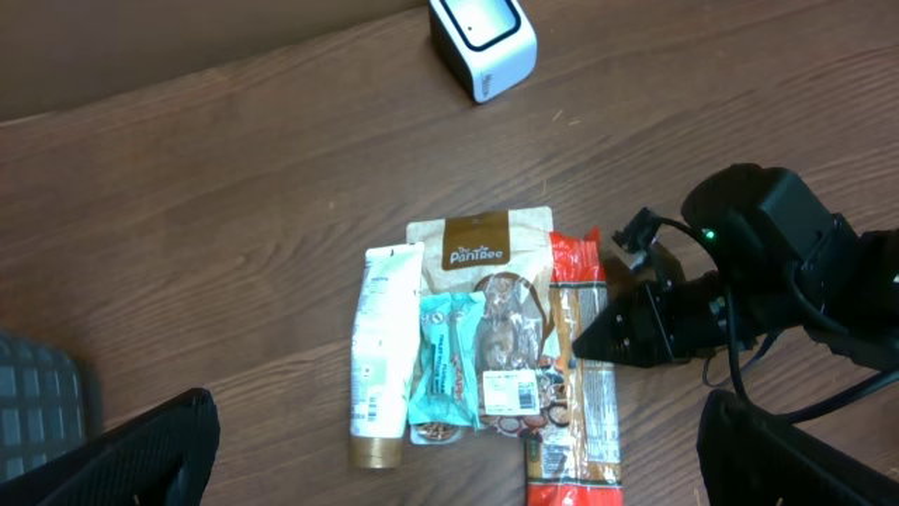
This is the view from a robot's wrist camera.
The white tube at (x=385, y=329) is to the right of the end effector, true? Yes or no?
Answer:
No
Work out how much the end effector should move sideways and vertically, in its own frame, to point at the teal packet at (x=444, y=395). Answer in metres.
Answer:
0.006 metres to the left, 0.231 metres down
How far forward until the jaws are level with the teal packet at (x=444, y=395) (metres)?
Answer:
~0.251 metres
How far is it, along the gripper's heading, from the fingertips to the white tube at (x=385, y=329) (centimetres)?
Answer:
~29.8 centimetres
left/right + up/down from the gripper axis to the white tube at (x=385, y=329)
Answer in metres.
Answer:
0.064 metres to the left, 0.191 metres down
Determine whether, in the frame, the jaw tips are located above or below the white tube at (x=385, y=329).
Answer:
Below
